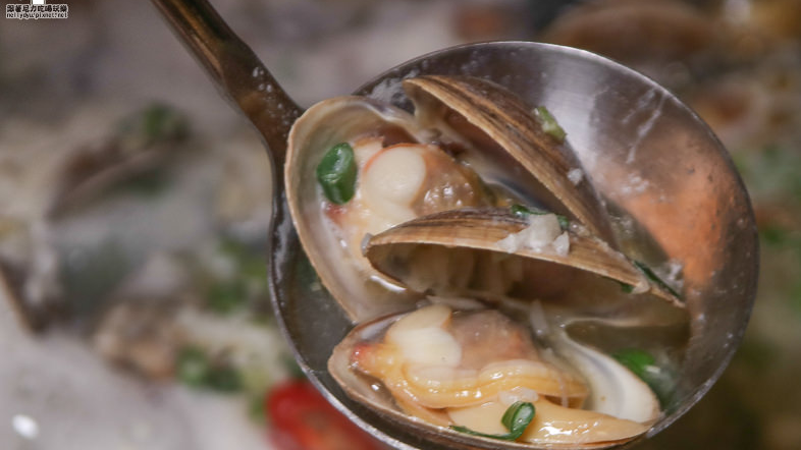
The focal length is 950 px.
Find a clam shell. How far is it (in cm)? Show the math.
Position in the image: (449, 116)
Opposite edges: (287, 195), (569, 150)
Apparent span = √((569 - 287)² + (195 - 150)²) = 286 px
Actual span ≈ 3.5 cm
Distance = focal length × actual span / apparent span = 950 × 3.5 / 286 = 11.6 cm
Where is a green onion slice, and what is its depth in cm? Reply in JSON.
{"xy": [509, 420], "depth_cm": 10.9}
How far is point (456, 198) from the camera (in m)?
0.12
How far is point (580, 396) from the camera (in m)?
0.12
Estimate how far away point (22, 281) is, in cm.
16.2
